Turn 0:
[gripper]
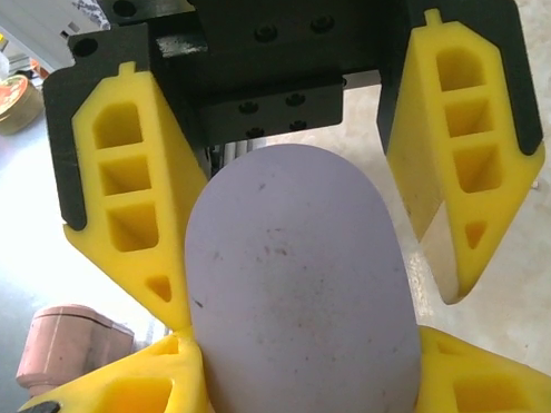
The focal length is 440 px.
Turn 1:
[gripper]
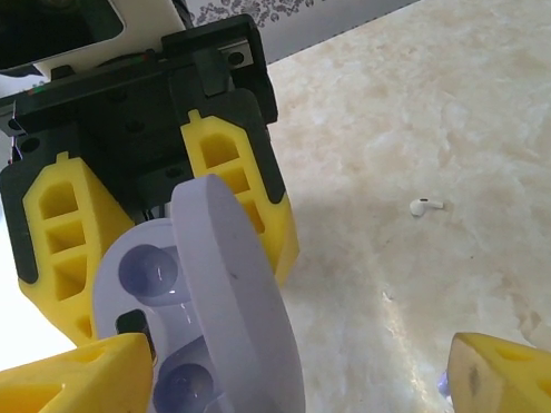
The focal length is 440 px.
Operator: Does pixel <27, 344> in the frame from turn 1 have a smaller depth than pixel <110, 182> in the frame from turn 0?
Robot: no
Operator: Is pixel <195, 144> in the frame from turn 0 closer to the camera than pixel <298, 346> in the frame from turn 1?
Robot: yes
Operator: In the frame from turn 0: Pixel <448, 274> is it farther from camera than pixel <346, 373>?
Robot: yes
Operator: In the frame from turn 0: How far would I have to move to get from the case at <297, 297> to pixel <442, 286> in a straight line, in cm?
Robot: ~4.7 cm
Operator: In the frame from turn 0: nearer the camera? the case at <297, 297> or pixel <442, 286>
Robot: the case at <297, 297>
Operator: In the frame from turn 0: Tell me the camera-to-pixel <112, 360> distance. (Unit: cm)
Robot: ~39.4 cm
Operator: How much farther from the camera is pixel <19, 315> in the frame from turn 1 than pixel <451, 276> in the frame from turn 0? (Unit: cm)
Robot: 46.7 cm
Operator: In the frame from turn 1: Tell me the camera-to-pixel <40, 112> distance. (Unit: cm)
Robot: ~14.4 cm
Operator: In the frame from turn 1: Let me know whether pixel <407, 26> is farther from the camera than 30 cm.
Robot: yes
